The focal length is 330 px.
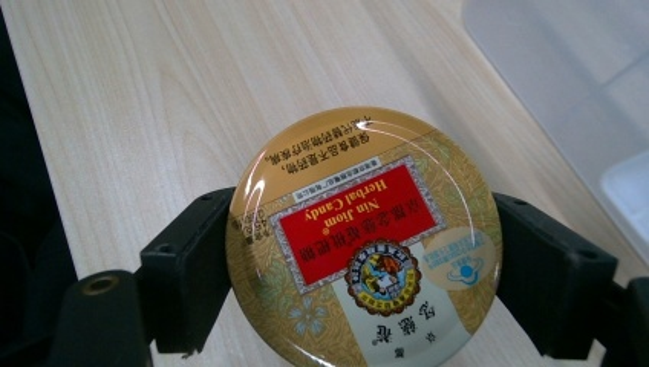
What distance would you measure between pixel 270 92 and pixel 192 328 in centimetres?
13.3

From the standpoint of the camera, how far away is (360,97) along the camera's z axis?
0.174m

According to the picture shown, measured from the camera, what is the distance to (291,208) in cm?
8.0

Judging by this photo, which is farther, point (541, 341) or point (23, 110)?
point (23, 110)

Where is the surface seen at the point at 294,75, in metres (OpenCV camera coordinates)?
(-0.016, -0.058, 0.178)

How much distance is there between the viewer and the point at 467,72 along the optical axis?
0.585 feet

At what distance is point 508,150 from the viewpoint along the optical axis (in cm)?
16.5

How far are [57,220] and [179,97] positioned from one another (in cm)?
12.8

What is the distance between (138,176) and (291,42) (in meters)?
0.107

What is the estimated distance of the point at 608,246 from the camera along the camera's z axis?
15.1 cm

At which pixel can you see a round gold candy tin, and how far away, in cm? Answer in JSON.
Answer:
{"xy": [365, 236], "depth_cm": 7.9}

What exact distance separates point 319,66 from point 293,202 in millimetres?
121

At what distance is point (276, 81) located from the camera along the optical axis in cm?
17.7

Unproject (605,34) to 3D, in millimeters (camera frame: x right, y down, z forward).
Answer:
(157, -83, 185)

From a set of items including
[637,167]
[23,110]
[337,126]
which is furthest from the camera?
[23,110]

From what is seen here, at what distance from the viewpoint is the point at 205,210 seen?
81mm

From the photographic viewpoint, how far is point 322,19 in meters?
0.189

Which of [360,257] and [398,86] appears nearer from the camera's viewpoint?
[360,257]
